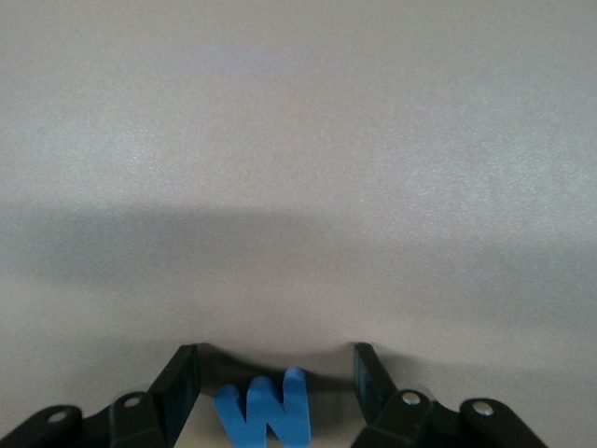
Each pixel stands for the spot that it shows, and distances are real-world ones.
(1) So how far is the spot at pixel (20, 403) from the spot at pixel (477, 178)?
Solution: roughly 22.2 centimetres
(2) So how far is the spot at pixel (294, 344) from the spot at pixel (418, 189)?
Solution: roughly 8.2 centimetres
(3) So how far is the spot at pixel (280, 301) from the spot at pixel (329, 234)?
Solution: roughly 3.5 centimetres
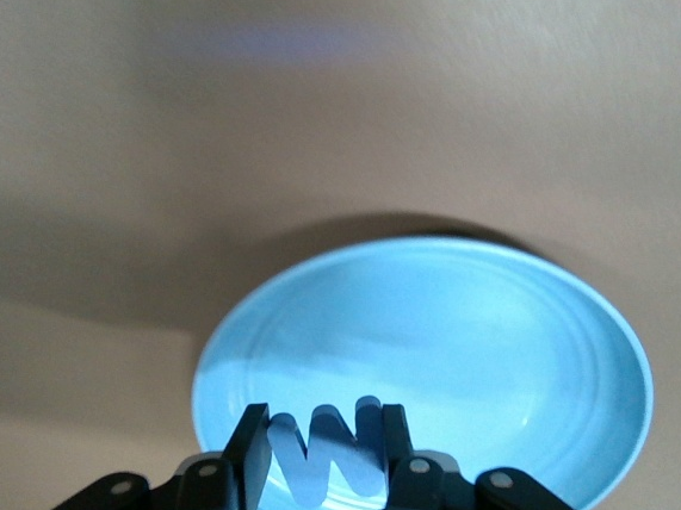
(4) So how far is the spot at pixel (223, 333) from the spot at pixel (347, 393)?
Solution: roughly 7.1 centimetres
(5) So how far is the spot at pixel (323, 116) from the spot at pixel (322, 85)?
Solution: roughly 1.0 centimetres
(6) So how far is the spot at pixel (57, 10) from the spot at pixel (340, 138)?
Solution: roughly 10.0 centimetres
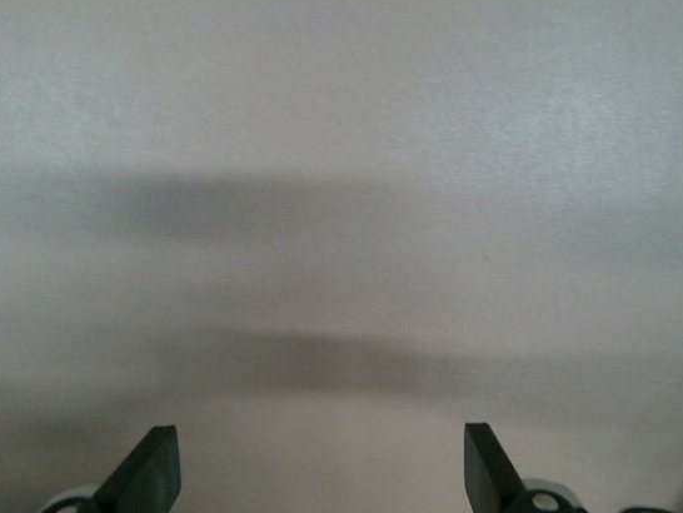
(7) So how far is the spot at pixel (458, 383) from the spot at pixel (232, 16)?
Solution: roughly 20.7 centimetres
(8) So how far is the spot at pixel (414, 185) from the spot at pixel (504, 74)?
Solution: roughly 6.4 centimetres
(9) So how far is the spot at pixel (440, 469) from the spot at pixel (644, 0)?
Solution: roughly 24.2 centimetres
